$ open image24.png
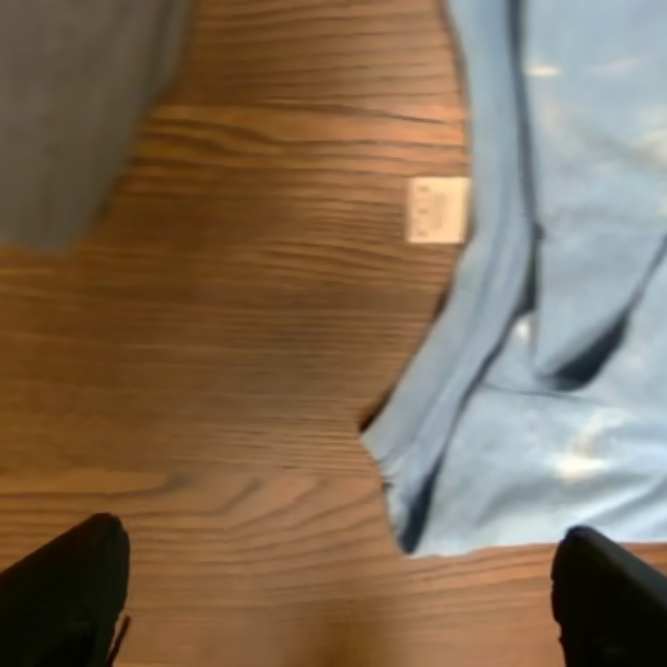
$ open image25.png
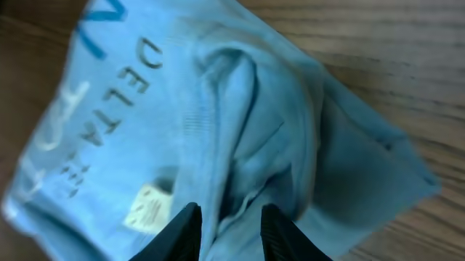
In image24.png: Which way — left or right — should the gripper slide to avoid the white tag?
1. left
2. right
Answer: 1
